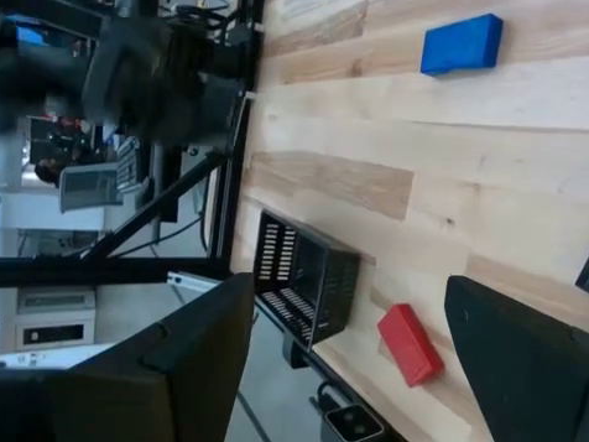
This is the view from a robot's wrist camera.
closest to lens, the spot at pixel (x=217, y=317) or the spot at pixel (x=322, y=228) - the spot at pixel (x=217, y=317)
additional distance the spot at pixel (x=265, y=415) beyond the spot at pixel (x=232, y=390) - 2.408 metres
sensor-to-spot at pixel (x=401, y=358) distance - 0.337 metres
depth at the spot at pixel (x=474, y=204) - 0.302 metres
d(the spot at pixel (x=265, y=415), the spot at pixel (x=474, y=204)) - 2.532 metres
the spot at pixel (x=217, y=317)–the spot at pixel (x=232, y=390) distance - 0.021 metres
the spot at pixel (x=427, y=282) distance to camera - 0.338 metres
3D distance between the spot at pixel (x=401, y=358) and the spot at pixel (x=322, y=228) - 0.191 metres
